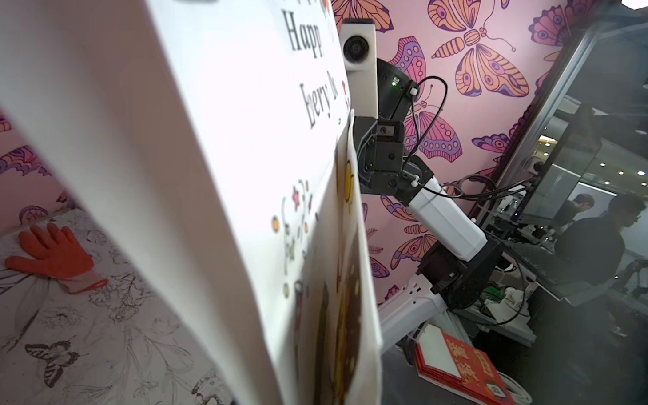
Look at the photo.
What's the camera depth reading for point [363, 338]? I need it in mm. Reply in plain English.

I'd say 67 mm.

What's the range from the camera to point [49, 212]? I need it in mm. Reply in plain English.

Around 766 mm.

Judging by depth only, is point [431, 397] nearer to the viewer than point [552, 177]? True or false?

False

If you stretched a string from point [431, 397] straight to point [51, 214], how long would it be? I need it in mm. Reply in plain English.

~1048 mm

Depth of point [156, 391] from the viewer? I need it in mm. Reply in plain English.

The depth is 505 mm.

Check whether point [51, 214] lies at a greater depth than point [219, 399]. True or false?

True

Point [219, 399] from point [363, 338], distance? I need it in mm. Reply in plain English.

The distance is about 588 mm.

